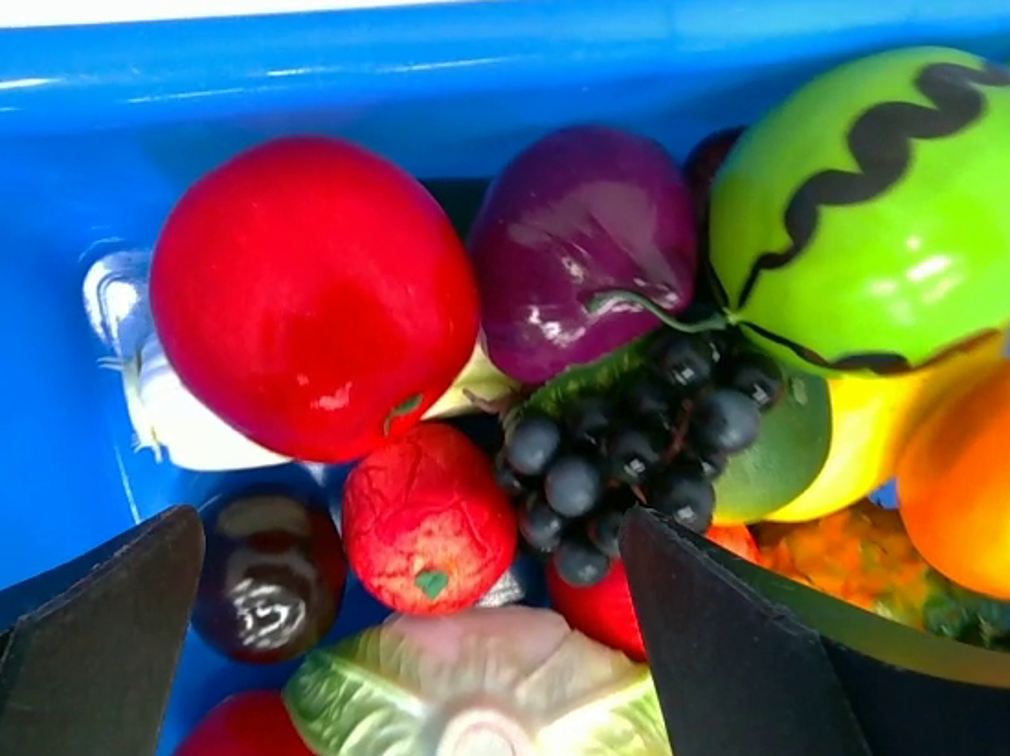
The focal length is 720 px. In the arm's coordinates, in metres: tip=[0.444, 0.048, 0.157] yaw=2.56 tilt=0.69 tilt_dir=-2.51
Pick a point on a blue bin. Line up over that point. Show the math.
Blue bin: pixel (4, 156)
Where the gripper would land: (388, 495)
Error right in the picture ≈ -0.078 m
Error up in the picture ≈ 0.075 m
Picture right, in the arm's axes = (cos(yaw), sin(yaw)) = (cos(2.56), sin(2.56)) = (-0.836, 0.549)
Picture up, in the arm's axes = (-sin(yaw), cos(yaw)) = (-0.549, -0.836)
Move = error right * picture right + error up * picture up = -0.078 * (-0.836, 0.549) + 0.075 * (-0.549, -0.836) = (0.024, -0.106) m
Goal = tip + move = (0.444, 0.048) + (0.024, -0.106) = (0.468, -0.058) m
Length of the move = sqrt(0.024^2 + (-0.106)^2) = 0.109 m
Lined up before the move (within 0.02 m)? 0.109 >= 0.02, so no
